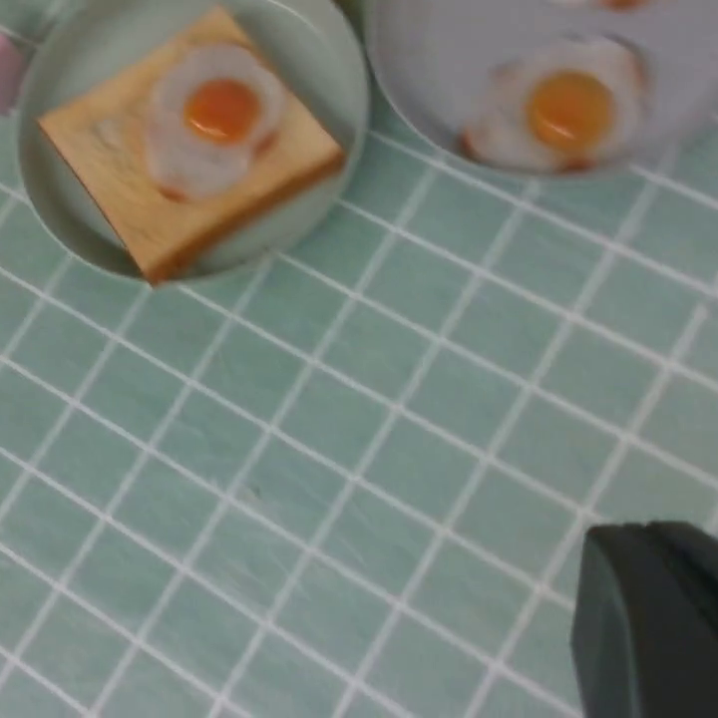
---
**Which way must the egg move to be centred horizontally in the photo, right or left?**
right

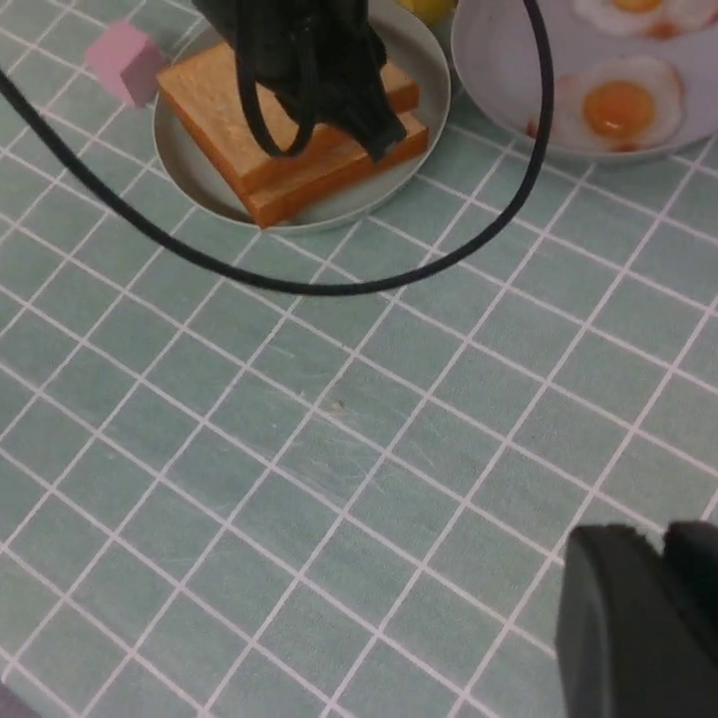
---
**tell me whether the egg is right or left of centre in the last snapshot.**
right

